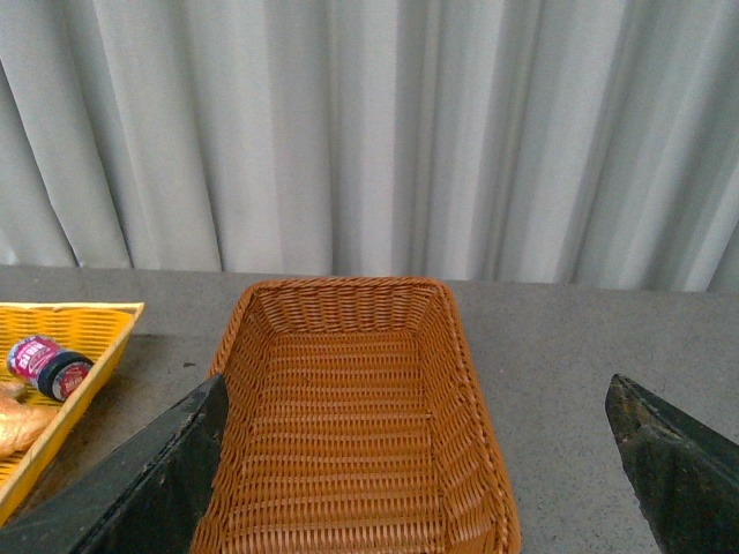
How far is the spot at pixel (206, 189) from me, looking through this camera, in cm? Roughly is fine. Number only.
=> 65
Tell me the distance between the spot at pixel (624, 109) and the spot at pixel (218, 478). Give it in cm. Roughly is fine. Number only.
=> 64
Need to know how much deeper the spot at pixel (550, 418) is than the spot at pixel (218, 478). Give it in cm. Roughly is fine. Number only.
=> 9
